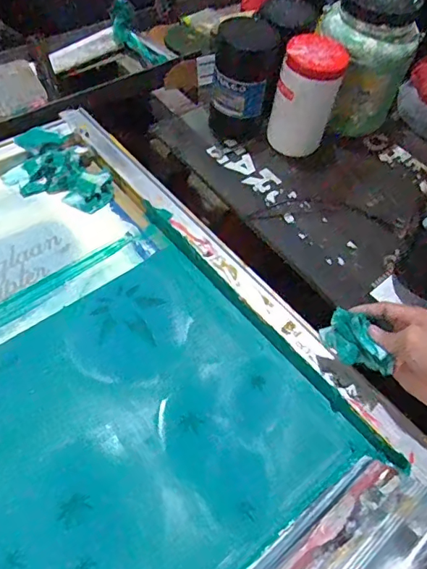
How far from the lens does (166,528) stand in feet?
1.549

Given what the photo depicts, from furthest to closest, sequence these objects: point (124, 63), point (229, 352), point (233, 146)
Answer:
point (124, 63), point (233, 146), point (229, 352)

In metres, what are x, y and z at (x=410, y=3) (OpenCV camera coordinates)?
(0.304, -0.432, 0.722)

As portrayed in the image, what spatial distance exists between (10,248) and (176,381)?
0.295m

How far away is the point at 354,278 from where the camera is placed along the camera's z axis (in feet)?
2.276

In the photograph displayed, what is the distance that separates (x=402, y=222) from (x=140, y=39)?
62.1cm

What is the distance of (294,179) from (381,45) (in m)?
0.234

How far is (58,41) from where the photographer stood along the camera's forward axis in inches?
34.45

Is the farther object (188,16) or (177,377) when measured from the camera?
(188,16)

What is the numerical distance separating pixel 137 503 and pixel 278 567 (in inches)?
5.79

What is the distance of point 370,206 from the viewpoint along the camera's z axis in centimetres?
76.3

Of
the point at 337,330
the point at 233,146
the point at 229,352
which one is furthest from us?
the point at 233,146

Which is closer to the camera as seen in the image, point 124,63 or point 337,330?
point 337,330

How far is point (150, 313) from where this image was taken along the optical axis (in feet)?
2.008

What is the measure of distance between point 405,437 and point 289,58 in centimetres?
54.7

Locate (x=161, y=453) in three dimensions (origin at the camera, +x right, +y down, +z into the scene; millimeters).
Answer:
(-54, 177, 509)

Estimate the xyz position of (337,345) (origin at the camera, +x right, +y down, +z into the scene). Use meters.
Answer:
(0.136, 0.067, 0.523)

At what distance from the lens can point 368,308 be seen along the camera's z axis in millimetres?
527

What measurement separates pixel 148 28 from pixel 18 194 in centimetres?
48.1

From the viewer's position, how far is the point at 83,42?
2.932 ft

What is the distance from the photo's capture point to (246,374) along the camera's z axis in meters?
0.565

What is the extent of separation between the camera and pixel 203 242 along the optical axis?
0.650m

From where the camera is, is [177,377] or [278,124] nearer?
[177,377]
